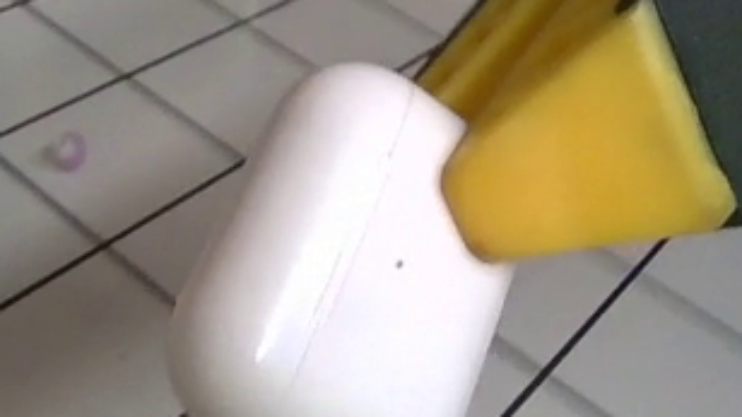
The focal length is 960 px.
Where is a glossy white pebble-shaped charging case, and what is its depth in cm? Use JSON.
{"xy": [336, 319], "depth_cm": 12.3}
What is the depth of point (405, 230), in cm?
13.1
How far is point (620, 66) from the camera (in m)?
0.130
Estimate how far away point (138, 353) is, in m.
0.428
